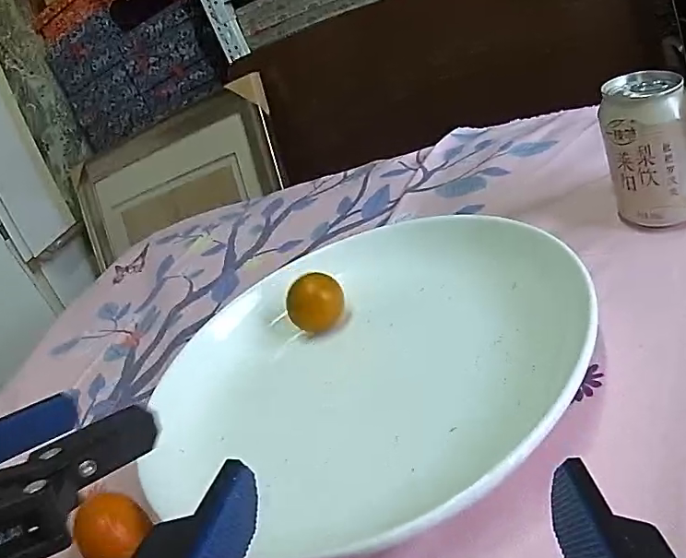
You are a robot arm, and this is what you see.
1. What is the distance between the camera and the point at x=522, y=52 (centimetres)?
99 centimetres.
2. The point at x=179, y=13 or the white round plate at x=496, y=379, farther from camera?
The point at x=179, y=13.
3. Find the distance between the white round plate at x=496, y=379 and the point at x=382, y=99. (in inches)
38 inches.
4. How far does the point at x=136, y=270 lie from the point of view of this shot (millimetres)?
664 millimetres.
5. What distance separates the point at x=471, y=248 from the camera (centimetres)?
36 centimetres.
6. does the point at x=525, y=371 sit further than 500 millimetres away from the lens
No.
